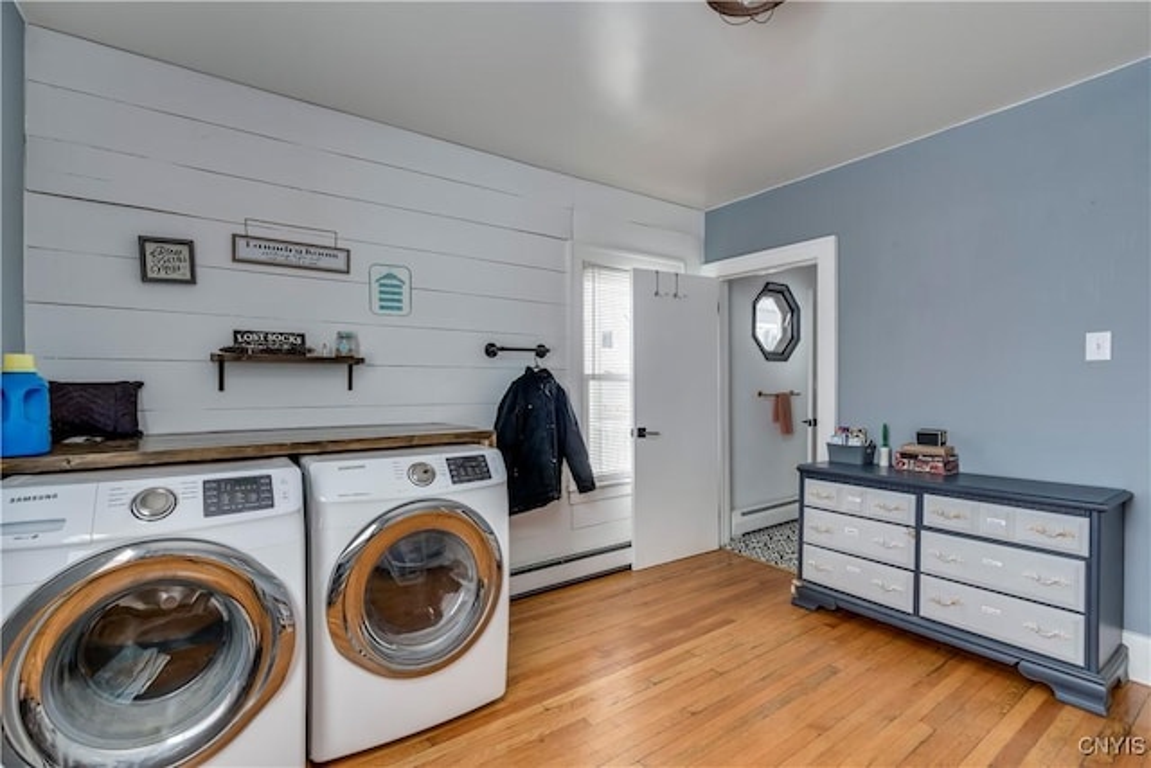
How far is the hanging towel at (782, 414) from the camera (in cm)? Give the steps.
Endpoints: (782, 392), (783, 436)
Physical size ≈ 36.4 cm
Apparent size = √((783 − 782)² + (436 − 392)²) = 44 px
Focal length ≈ 550 px
Distance from the camera = focal length × physical size ÷ apparent size = 550 × 36.4 ÷ 44 = 455.0 cm
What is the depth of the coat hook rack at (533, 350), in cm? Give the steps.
Endpoints: (483, 350), (550, 351)
Physical size ≈ 37.1 cm
Apparent size = √((550 − 483)² + (351 − 350)²) = 67 px
Distance from the camera = focal length × physical size ÷ apparent size = 550 × 37.1 ÷ 67 = 304.6 cm
